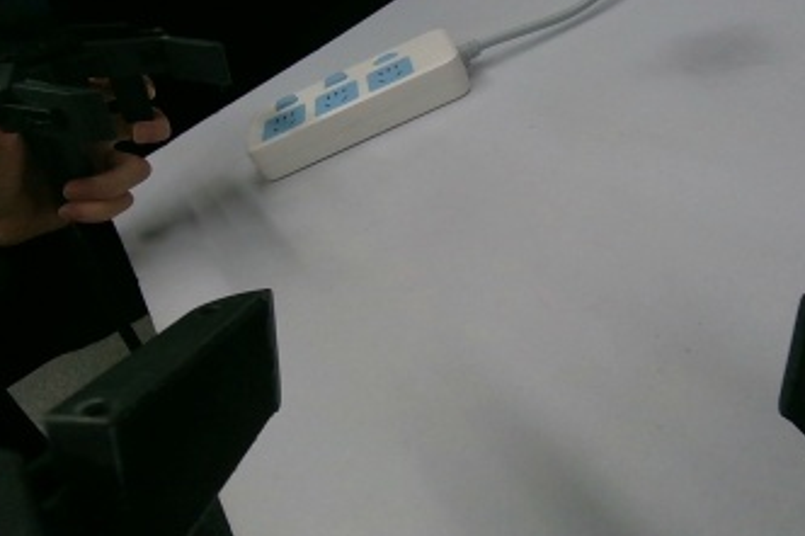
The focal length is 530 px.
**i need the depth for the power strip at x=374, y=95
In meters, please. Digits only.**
0.355

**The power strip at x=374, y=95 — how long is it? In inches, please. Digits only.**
6.2

